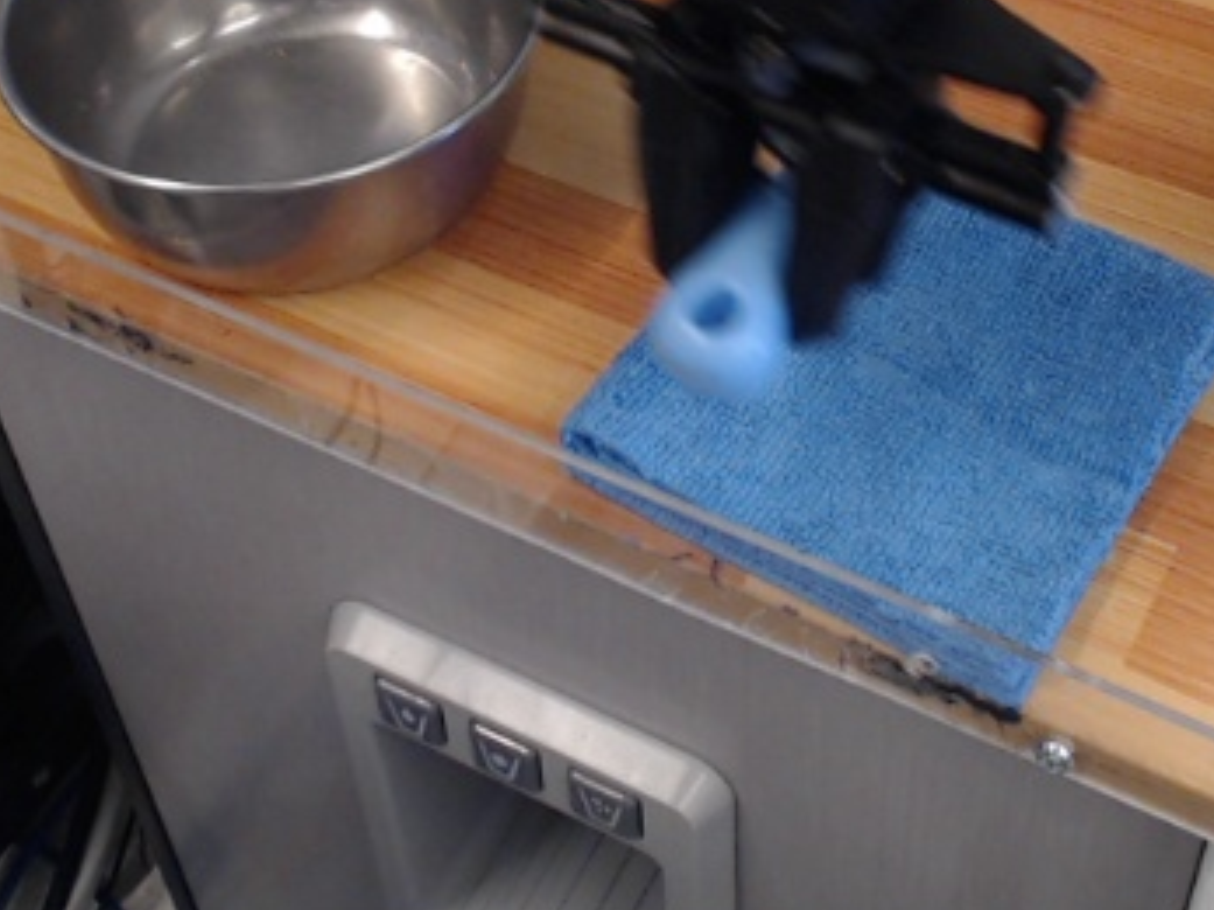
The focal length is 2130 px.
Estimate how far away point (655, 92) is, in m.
0.37
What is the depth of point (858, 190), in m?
0.36
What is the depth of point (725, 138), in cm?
39.0
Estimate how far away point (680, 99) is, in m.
0.37
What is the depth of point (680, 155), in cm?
37.7
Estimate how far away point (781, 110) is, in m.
0.37
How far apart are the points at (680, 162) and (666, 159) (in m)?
0.003
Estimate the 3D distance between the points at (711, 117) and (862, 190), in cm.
3.2
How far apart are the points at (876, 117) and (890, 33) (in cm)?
1.5
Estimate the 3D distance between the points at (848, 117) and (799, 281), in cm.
3.8
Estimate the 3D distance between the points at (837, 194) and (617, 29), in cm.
5.2
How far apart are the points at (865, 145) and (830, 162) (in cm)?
0.8
